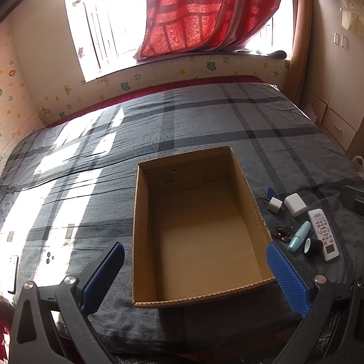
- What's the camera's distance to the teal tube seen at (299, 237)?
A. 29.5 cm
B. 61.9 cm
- A. 29.5 cm
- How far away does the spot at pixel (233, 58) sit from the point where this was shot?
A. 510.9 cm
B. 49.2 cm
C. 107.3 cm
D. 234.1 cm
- C. 107.3 cm
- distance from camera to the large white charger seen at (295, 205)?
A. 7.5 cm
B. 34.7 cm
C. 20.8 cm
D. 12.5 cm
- B. 34.7 cm
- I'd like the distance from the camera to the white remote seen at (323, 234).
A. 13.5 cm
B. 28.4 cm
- B. 28.4 cm
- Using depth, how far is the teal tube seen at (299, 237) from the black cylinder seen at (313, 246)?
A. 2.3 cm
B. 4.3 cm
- B. 4.3 cm
